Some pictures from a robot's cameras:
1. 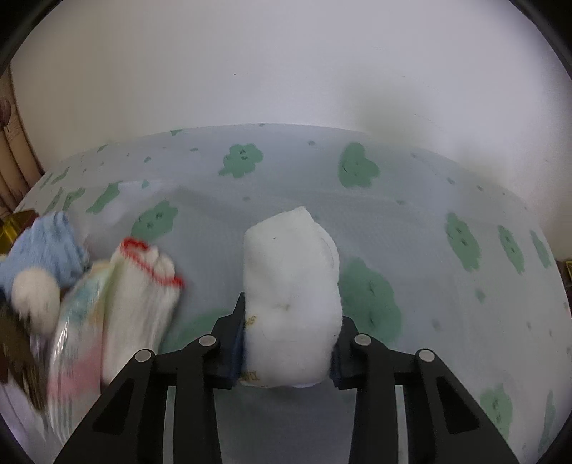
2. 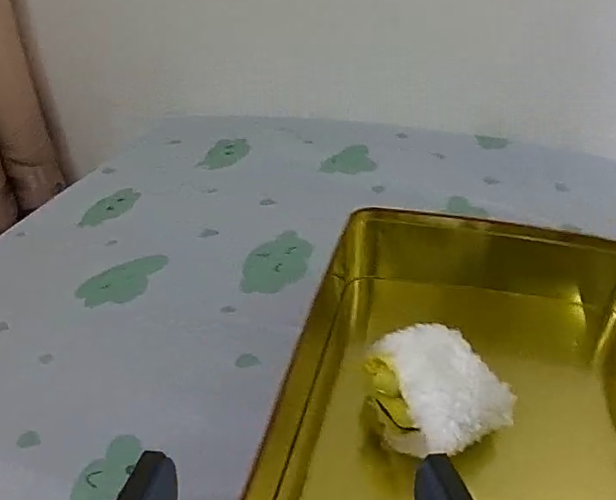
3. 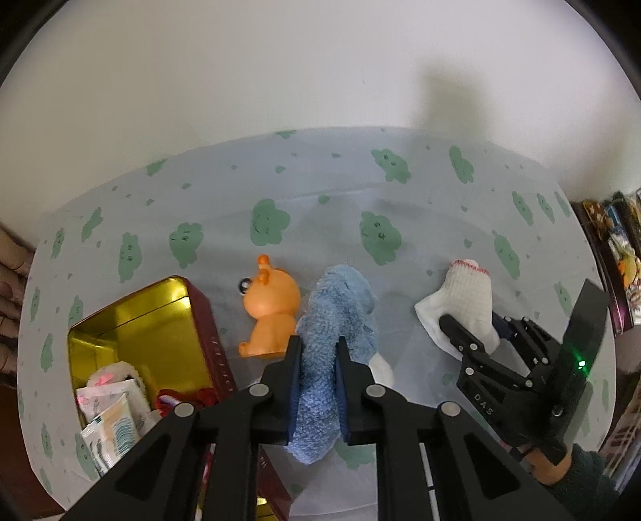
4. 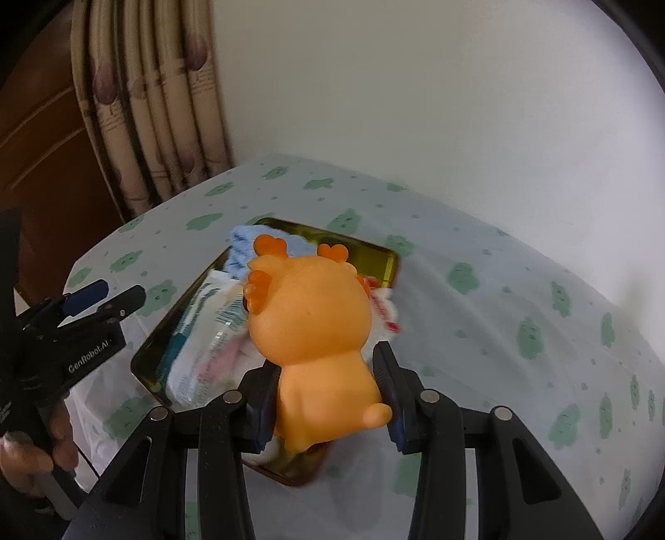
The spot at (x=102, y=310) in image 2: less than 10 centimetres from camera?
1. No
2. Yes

1.

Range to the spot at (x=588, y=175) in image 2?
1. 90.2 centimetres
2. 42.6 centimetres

2.

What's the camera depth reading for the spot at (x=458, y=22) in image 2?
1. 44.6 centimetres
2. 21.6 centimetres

1.

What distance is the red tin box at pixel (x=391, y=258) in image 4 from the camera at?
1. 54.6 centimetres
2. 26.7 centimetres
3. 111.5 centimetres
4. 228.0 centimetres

2.

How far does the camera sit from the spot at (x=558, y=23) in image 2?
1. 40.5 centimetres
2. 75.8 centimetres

1.

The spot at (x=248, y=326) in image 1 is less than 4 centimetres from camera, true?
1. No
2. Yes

1.

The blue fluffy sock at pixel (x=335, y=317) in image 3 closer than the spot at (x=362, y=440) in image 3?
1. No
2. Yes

1.

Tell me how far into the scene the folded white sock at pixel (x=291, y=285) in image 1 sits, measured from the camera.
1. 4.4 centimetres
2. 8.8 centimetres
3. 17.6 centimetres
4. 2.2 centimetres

2.

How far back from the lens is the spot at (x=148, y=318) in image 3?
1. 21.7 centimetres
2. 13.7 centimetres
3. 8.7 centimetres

1.

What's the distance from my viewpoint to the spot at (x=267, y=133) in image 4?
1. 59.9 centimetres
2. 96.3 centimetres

1.

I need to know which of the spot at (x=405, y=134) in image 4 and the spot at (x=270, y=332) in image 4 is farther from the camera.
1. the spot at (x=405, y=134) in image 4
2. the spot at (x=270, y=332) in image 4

1.

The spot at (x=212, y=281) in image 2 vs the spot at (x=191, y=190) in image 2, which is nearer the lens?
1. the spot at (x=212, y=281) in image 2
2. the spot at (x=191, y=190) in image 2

1.

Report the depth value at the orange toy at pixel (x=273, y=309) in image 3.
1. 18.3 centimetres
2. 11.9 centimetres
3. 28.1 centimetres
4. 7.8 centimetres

1.

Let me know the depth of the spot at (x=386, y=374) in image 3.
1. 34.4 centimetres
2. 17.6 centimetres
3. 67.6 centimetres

2.

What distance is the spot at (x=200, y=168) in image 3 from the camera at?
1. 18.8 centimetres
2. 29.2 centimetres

2.

